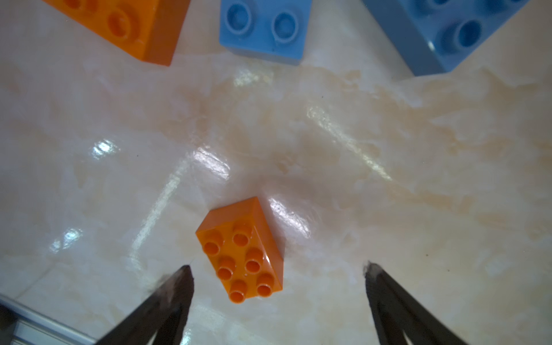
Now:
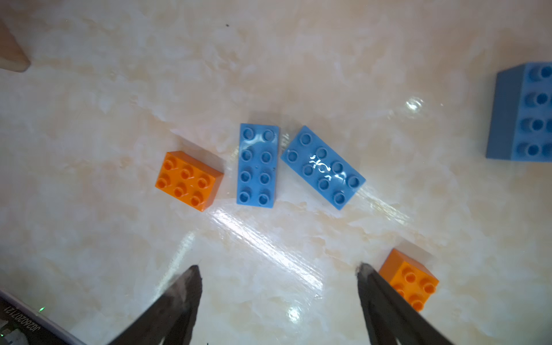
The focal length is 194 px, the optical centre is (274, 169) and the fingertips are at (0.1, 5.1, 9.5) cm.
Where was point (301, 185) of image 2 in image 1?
[356, 28]
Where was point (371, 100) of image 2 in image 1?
out of view
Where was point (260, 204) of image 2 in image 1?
[277, 39]
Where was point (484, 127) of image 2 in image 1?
out of view
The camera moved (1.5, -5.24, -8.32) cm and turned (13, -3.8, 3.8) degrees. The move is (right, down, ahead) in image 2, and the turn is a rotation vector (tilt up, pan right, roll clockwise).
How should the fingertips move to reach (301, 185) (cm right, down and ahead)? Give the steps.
Match in image 1: (356, 28)
Lens distortion: small
With the camera's turn undone = (356, 28) rotated by (-13, 3.8, -3.8) degrees = (353, 79)
Parallax in y = 79 - 185 = -106 px
Pixels from centre = 79 - 169 = -90 px
Depth = (focal length · move down - pixels from centre · move ahead) / parallax = (194 · (-5.24) - (-90) · (-8.32)) / (-106) = (-1016.56 - 748.8) / (-106) = -1765.36 / (-106) = 16.7 cm
Right of the camera = (x - centre x) · depth / focal length = (301 - 274) · 16.7 / 194 = 2.3 cm
Down from the camera = (y - centre y) · depth / focal length = (185 - 169) · 16.7 / 194 = 1.4 cm
From the fingertips = (right, down, depth) - fingertips = (2.3, 1.4, 16.7) - (0.1, 5.1, 9.5) = (2.2, -3.7, 7.2) cm
Would the fingertips close on that exact spot? no
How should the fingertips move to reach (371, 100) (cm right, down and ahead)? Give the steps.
Match in image 1: out of view, so can't triangulate
Depth ≈ 16.4 cm
Right of the camera ≈ 8.1 cm
Down from the camera ≈ -5.5 cm
From the fingertips = (right, down, depth) - fingertips = (8.1, -5.5, 16.4) - (0.1, 5.1, 9.5) = (8.0, -10.6, 6.9) cm
Would the fingertips close on that exact spot? no
